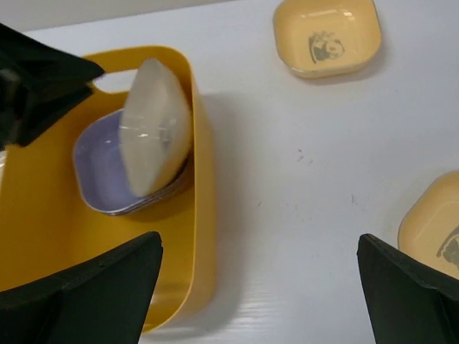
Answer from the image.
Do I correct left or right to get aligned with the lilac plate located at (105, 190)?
Left.
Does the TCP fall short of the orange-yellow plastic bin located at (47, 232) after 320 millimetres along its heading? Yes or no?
No.
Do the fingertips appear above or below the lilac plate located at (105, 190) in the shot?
Below.
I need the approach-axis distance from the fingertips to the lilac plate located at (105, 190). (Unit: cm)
20.6 centimetres.
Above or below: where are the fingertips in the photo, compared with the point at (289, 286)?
Above.
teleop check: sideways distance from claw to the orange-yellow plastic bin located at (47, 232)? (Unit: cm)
25.6 centimetres left.
